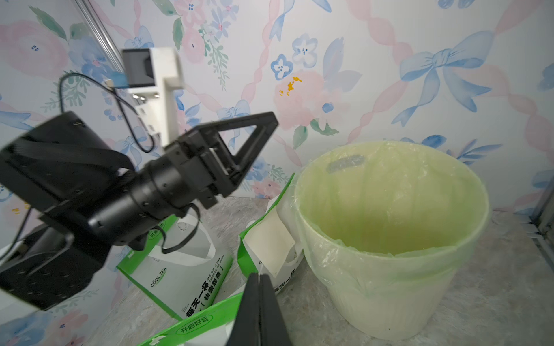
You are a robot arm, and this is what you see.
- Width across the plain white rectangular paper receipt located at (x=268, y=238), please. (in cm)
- 9.0 cm or so.
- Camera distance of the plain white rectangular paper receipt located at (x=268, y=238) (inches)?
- That's 16.0 in.
